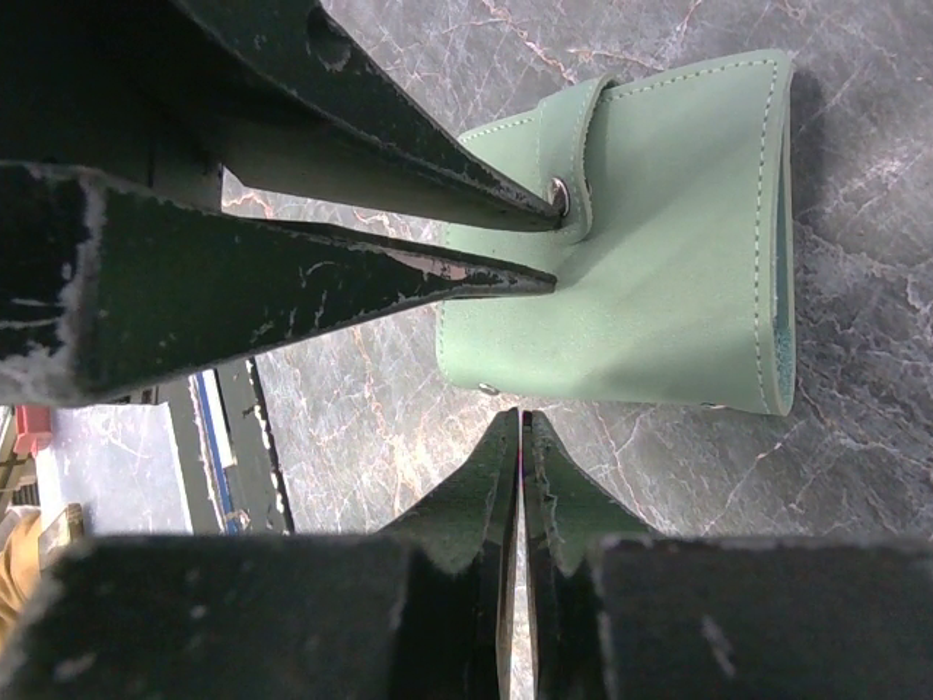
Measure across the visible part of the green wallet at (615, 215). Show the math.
Actual size ≈ 7.7 cm
Endpoints: (615, 85), (615, 400)
Size in pixels = 400 − 85 = 315 px
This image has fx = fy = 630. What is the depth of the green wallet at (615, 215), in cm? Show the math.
Distance from the camera = focal length × actual size ÷ size in pixels = 630 × 7.7 ÷ 315 = 15.4 cm
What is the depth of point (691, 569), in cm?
3.3
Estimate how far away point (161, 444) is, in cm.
41.7
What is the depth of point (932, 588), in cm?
3.2
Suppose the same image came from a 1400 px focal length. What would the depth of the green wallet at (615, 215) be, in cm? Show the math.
Distance from the camera = focal length × actual size ÷ size in pixels = 1400 × 7.7 ÷ 315 = 34.2 cm
